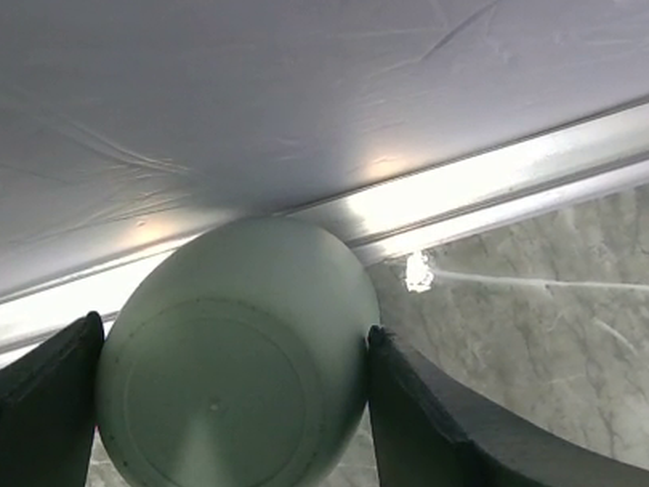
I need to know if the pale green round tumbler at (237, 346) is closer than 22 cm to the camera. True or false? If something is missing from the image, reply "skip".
true

